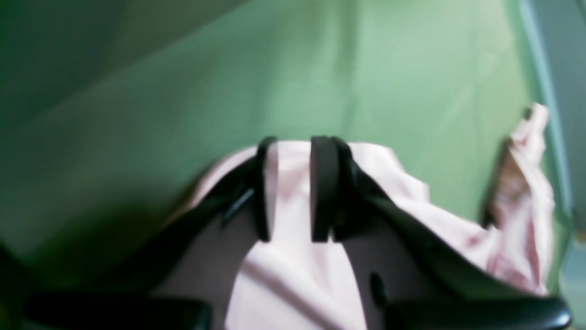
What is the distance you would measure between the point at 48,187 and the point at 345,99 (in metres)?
0.224

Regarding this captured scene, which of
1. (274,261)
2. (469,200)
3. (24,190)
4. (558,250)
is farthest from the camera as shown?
(558,250)

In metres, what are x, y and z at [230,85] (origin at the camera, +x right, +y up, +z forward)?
(-0.051, 0.061, 0.185)

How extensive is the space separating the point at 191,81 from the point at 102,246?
0.118m

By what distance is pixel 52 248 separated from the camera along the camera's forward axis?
0.448 feet

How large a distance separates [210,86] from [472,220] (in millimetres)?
378

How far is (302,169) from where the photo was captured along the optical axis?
0.681 ft

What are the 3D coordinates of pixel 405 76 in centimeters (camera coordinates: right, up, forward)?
(12.1, 10.3, 28.0)

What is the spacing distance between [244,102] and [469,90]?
1.064 feet

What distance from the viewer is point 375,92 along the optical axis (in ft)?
0.843

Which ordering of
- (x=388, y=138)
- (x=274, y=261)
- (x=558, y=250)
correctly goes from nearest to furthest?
(x=274, y=261), (x=388, y=138), (x=558, y=250)

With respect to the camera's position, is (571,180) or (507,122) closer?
(507,122)

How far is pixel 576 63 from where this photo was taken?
1.517ft

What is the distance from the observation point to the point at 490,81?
1.230 feet

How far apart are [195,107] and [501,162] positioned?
0.453 m

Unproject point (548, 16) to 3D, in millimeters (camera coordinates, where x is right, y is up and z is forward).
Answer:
(467, 282, 451)

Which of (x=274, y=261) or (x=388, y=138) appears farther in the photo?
(x=388, y=138)

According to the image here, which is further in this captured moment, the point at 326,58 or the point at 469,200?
the point at 469,200

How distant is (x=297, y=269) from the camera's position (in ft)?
0.685

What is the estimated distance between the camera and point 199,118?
0.175 meters

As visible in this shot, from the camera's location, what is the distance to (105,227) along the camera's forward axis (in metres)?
0.149

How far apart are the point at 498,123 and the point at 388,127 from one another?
0.248m

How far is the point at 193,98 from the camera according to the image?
17.3 centimetres
